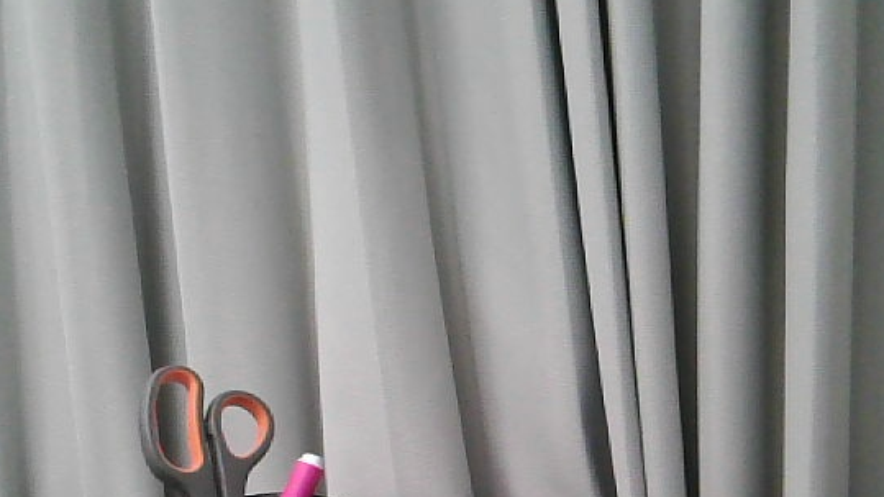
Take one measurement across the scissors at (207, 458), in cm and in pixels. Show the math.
Real span ≈ 6.0 cm
Edges: (142, 441), (249, 470)
Span in the image = √((249 - 142)² + (470 - 441)²) = 111 px
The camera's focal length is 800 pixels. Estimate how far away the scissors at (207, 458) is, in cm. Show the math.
Depth = focal length × real span / span in the image = 800 × 6.0 / 111 = 43.2 cm
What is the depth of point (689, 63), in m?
0.594
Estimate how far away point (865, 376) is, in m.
0.595
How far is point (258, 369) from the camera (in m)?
0.690
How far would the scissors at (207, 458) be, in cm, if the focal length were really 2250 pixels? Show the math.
Depth = focal length × real span / span in the image = 2250 × 6.0 / 111 = 121.6 cm
